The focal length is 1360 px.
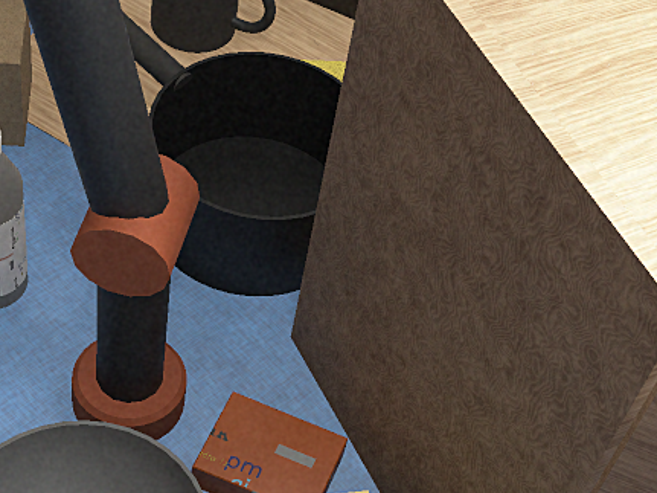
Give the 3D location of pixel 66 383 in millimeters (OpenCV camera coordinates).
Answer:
(-185, 97, 975)

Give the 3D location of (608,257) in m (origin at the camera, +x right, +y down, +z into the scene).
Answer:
(0.128, 0.005, 0.616)

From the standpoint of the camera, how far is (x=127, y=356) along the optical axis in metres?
0.889

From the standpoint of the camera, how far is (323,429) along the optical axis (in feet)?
3.115

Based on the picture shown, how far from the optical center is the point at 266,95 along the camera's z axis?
43.49 inches

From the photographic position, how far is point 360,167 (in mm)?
829

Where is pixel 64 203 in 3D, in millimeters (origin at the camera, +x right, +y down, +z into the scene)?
(-205, -33, 1077)

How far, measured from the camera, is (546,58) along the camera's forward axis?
0.669 m

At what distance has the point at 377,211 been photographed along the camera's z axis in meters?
0.825

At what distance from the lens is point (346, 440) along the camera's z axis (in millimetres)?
947

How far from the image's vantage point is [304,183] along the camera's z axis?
3.663 ft

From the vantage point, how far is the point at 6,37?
104.9 centimetres
